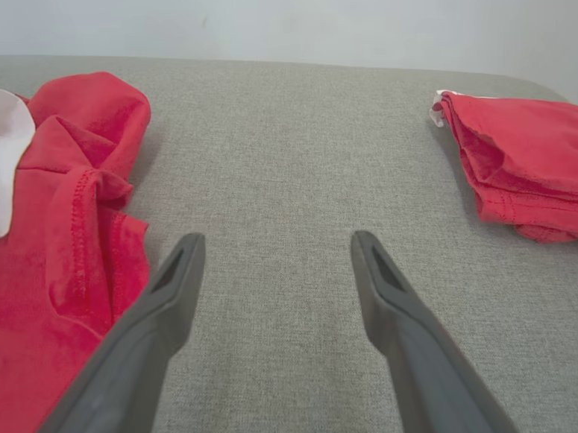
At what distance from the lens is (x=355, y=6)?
0.545m

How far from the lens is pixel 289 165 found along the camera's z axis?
0.264m

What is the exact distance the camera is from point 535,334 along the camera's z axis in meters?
0.185

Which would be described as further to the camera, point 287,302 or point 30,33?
point 30,33

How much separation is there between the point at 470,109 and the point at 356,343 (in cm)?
19.4

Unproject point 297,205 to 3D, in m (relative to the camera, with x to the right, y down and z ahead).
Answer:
(0.006, -0.008, 0.236)

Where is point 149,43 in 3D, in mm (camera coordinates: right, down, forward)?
(-221, -274, 586)

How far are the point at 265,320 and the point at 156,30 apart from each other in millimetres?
553

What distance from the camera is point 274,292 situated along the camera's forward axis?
0.193 metres

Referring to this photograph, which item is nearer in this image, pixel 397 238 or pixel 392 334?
pixel 392 334

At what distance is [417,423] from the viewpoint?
0.063m

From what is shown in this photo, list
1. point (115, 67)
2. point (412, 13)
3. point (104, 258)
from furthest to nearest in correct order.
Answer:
point (412, 13)
point (115, 67)
point (104, 258)

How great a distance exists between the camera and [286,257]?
208mm

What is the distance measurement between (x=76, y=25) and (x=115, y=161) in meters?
0.498

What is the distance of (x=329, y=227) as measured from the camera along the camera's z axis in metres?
0.225

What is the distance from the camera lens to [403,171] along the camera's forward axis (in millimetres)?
268

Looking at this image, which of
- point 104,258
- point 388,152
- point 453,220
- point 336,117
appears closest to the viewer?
point 104,258

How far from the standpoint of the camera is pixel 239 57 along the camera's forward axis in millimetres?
595

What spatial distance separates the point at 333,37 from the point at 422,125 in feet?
1.068

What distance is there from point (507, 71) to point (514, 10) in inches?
3.64

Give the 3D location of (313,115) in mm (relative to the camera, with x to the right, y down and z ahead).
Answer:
(21, -89, 322)

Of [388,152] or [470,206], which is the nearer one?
[470,206]
